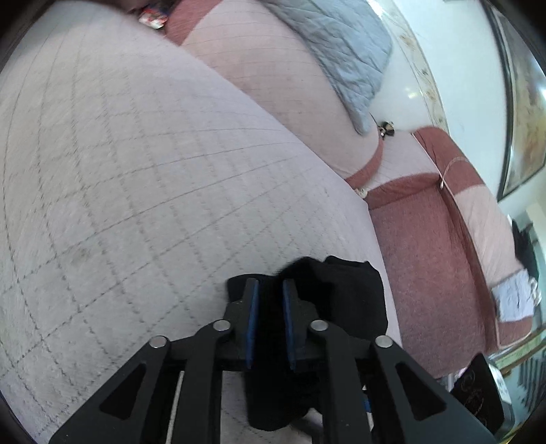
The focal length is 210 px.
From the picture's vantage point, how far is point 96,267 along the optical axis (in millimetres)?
93

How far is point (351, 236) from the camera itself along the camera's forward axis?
0.448 m

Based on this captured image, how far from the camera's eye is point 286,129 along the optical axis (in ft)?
1.465

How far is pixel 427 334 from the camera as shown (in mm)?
476

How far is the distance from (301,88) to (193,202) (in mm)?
416

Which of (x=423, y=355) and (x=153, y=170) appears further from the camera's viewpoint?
(x=423, y=355)

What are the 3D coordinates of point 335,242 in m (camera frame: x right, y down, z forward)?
(0.117, 0.026, 0.370)

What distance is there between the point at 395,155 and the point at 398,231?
1.014 ft

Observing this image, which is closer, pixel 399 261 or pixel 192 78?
pixel 192 78

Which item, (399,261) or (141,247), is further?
(399,261)

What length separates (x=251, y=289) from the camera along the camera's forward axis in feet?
0.342

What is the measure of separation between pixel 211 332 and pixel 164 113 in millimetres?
222

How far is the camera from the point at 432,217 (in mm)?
638

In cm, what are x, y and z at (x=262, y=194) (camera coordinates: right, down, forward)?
(-1.2, -4.3, 26.0)

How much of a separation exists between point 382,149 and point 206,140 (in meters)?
0.693

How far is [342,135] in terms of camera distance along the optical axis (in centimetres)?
52.4

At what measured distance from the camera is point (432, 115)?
672 millimetres

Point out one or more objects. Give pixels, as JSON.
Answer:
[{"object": "pants", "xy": [341, 290]}]
